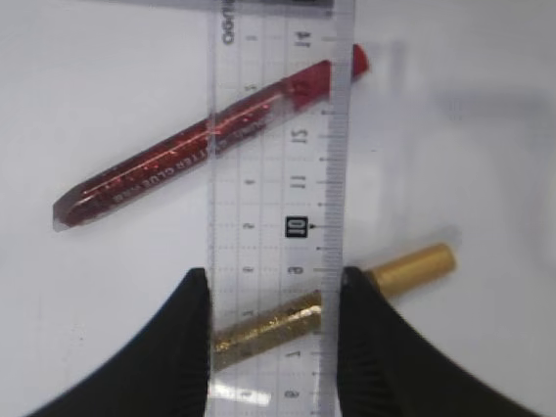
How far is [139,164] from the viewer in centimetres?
17.5

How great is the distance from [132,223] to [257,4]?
0.11 m

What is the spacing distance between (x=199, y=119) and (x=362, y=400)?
12.7 centimetres

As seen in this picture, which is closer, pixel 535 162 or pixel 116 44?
pixel 116 44

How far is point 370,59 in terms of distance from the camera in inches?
7.48

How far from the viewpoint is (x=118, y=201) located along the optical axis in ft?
0.58

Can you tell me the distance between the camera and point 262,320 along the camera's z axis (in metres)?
0.12

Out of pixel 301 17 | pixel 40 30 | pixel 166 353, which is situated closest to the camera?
pixel 166 353

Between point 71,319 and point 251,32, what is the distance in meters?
0.14

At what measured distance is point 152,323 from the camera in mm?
92

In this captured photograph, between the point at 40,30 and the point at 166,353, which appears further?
the point at 40,30

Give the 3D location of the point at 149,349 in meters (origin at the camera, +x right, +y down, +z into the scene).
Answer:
(-0.022, 0.024, 0.083)

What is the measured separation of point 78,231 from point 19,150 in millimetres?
38

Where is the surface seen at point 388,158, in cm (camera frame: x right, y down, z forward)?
(4.5, -2.1, 19.6)

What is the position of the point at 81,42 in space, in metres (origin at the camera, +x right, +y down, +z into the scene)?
(-0.074, -0.063, 0.179)

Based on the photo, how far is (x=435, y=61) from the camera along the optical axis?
0.19 metres

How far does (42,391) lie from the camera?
0.638ft

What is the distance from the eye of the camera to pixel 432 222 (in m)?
0.20

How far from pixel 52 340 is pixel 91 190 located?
64mm

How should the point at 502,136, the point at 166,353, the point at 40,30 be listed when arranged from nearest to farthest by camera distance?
the point at 166,353 < the point at 40,30 < the point at 502,136

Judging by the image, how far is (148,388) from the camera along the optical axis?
0.236ft

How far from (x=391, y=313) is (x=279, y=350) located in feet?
0.13
